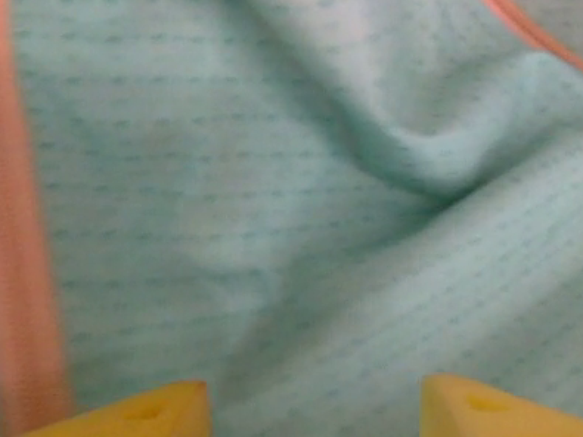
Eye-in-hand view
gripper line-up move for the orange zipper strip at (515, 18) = 6 centimeters to the right / 5 centimeters up
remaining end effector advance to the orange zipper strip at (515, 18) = 11 centimeters
